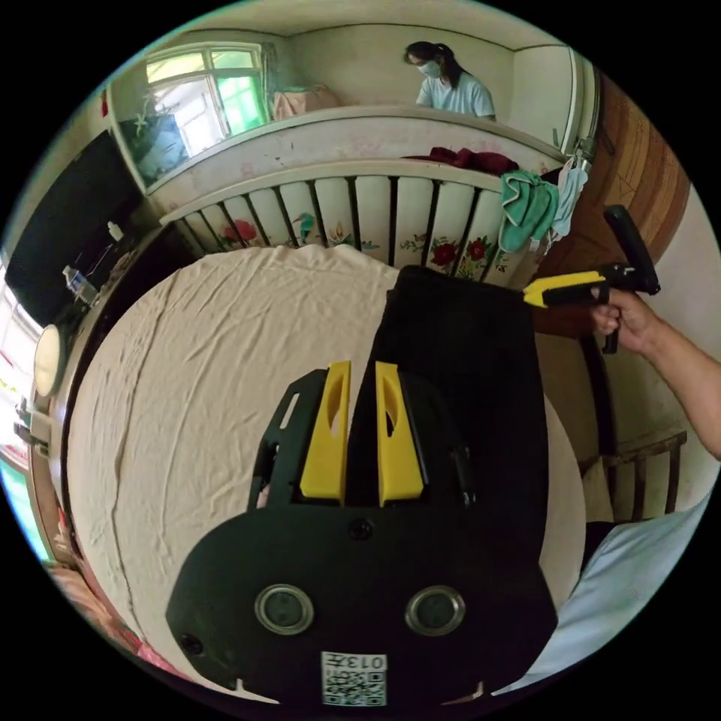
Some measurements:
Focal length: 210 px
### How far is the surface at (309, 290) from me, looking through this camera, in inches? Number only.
14.9

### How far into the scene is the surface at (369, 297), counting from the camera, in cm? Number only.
36.0

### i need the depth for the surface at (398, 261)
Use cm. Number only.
87.2

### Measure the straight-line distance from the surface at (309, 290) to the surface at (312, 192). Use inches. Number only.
22.8

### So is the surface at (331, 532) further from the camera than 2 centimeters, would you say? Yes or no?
Yes

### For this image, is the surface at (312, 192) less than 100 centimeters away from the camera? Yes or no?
Yes

